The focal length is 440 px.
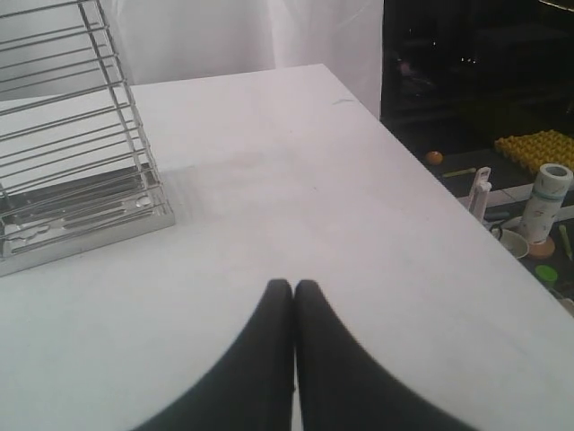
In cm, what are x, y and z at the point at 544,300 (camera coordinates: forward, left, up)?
(31.8, -18.4, -7.3)

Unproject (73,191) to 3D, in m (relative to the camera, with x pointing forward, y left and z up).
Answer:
(0.449, 0.215, 0.006)

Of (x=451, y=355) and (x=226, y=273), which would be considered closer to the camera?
(x=451, y=355)

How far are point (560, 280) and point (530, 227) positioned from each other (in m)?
0.180

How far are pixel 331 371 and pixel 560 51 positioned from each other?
294.1cm

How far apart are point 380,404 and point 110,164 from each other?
488 millimetres

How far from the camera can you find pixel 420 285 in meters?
0.334

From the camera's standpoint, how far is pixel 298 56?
0.819 metres

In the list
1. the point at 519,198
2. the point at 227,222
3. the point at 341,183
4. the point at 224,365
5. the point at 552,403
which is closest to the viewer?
the point at 224,365

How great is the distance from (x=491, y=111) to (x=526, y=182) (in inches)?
25.52

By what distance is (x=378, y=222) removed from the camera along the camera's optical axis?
0.399 meters

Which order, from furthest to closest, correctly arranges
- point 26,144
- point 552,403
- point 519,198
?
point 519,198
point 26,144
point 552,403

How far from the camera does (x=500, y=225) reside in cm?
148.1

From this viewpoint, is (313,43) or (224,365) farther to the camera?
(313,43)

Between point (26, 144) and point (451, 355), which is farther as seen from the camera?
point (26, 144)

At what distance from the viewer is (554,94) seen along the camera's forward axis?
2355 millimetres

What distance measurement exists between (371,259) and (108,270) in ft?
0.693

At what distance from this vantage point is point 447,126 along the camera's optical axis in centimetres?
212.9

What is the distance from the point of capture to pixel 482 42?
7.983ft

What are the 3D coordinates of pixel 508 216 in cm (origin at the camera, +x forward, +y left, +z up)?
(152.1, -75.6, -6.7)

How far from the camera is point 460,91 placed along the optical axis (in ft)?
8.091

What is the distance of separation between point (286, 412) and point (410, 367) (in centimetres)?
19.9

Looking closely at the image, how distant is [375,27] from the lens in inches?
32.31
